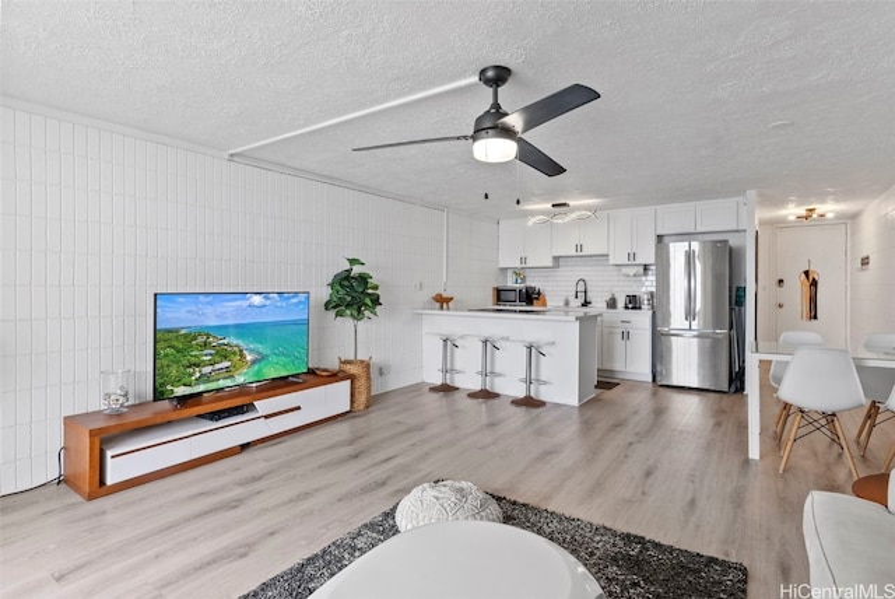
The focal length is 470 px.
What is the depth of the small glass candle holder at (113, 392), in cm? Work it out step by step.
Endpoints: (114, 369), (114, 414)
Actual size ~ 30.4 cm
Size in pixels = 414 - 369 = 45 px
Distance from the camera = focal length * actual size / size in pixels = 470 * 30.4 / 45 = 317.5 cm
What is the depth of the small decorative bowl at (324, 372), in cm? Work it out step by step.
Endpoints: (310, 370), (337, 373)
Actual size ~ 26.9 cm
Size in pixels = sqrt((337 - 310)**2 + (373 - 370)**2) = 27 px
Distance from the camera = focal length * actual size / size in pixels = 470 * 26.9 / 27 = 468.3 cm
